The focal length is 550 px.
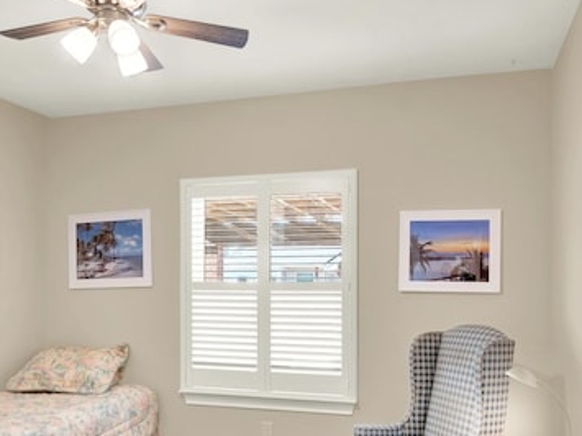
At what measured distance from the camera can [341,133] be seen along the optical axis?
3.74 metres

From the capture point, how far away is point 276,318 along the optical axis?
3.74 metres

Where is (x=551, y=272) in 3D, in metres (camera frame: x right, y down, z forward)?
(1.54, 0.33, 3.27)

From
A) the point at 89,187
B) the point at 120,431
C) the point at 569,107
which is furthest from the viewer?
the point at 89,187

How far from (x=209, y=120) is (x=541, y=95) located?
2.19 metres

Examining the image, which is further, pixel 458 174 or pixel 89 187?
pixel 89 187

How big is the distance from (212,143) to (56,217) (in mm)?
1416

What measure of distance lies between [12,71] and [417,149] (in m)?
2.56

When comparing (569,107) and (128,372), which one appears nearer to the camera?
(569,107)

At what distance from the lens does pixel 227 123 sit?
13.1 ft

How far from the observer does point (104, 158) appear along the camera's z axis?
14.0ft

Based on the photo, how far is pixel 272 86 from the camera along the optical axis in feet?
12.2

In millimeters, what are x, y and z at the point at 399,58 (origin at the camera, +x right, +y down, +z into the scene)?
(621, -910, 3268)

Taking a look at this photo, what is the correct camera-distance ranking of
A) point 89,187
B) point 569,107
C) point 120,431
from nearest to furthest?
1. point 569,107
2. point 120,431
3. point 89,187

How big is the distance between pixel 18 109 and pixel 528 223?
3.65 meters

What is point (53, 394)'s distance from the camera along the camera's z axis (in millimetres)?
3650

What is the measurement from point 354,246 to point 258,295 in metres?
0.75

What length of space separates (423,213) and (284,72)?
4.05 feet

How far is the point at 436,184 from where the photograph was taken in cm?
354

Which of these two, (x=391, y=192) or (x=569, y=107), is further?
(x=391, y=192)

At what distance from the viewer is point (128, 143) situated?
4.22 m

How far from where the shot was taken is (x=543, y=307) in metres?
3.31

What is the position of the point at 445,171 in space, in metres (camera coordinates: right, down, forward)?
(0.97, -0.29, 3.53)
